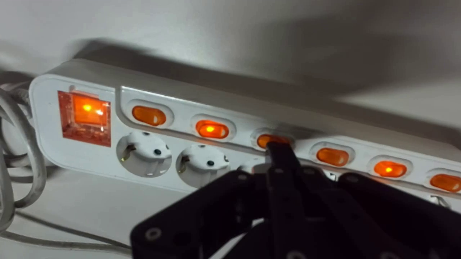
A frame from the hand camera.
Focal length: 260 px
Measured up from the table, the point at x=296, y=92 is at 0.0 cm.
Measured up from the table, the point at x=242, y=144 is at 3.5 cm.
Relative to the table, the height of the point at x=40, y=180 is 3.6 cm.
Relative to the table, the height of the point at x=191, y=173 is 2.9 cm.
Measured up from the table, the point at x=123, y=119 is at 3.8 cm.
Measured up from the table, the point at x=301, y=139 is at 3.6 cm.
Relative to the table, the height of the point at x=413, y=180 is 3.7 cm.
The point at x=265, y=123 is 3.6 cm above the table.
